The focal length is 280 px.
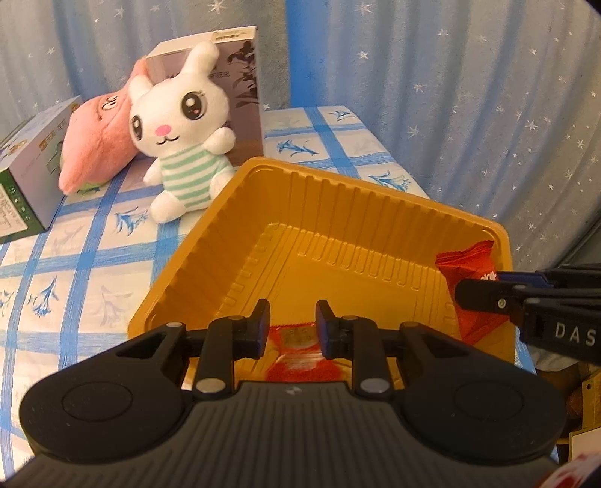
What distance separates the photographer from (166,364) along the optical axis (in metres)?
0.068

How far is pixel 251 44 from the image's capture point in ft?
0.861

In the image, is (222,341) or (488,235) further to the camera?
(488,235)

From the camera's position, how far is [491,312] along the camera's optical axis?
129mm

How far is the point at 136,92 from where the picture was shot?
261mm

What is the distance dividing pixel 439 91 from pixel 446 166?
0.177 metres

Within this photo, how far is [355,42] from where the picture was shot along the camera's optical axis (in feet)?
1.442

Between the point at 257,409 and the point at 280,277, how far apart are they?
0.214 meters

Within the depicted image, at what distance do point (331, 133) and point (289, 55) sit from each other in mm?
191

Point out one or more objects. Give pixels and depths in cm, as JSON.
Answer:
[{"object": "orange-red snack packet", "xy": [296, 353], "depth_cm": 19.5}, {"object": "starred blue curtain", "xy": [450, 93], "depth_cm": 45.7}, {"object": "white bunny plush", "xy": [180, 124], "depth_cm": 24.9}, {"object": "red snack packet", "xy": [468, 259], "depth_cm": 15.6}, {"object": "pink plush", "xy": [97, 143], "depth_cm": 30.6}, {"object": "tall grey box", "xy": [243, 93], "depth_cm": 30.8}]

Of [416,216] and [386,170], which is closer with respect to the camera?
[416,216]

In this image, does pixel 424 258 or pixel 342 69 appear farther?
pixel 342 69

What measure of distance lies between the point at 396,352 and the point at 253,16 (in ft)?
1.707

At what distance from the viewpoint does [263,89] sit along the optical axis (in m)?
0.491

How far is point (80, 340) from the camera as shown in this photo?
8.49 inches

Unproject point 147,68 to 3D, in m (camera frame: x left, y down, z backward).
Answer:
(0.178, -0.208, -0.264)

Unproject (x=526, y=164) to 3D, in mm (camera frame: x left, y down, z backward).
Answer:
(-668, -212, -579)

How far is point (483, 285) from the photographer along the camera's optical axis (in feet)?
0.448
